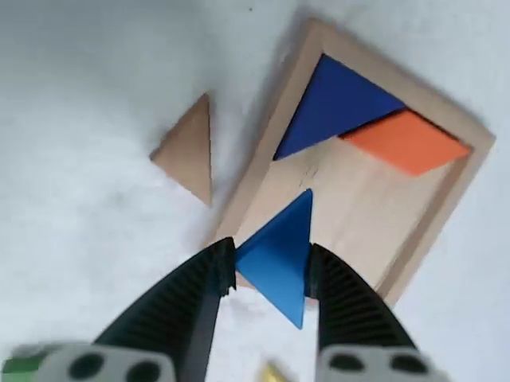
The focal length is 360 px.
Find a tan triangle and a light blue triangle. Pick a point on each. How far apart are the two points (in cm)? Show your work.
Tan triangle: pixel (189, 150), depth: about 15.4 cm
Light blue triangle: pixel (279, 255), depth: about 12.2 cm
Offset across the image: about 5.4 cm
Depth offset = 15.4 - 12.2 = 3.2 cm
Distance = sqrt(offset across the image^2 + depth offset^2) = sqrt(5.4^2 + 3.2^2) = 6.3 cm
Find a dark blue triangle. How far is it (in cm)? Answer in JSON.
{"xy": [339, 103], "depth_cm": 16.7}
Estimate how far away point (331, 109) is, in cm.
16.7
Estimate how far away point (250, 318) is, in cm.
20.7
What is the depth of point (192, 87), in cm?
14.9
